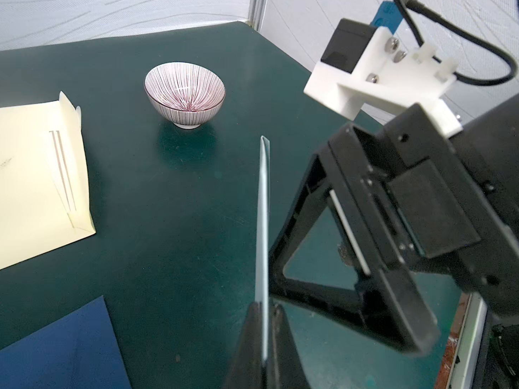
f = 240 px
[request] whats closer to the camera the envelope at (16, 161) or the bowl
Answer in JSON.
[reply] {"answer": "envelope"}
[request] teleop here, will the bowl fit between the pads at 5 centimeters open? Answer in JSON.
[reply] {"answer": false}
